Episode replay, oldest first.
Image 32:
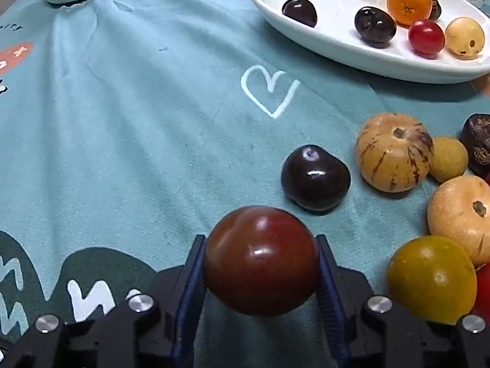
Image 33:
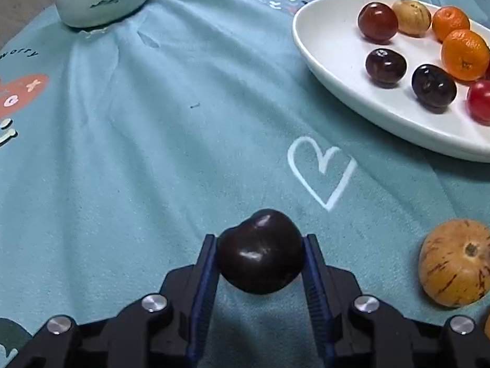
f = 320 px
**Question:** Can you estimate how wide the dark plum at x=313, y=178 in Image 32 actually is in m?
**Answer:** Around 0.033 m.

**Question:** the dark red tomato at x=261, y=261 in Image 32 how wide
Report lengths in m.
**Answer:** Around 0.037 m.

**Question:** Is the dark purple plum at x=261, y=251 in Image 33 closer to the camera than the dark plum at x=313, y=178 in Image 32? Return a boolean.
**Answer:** True

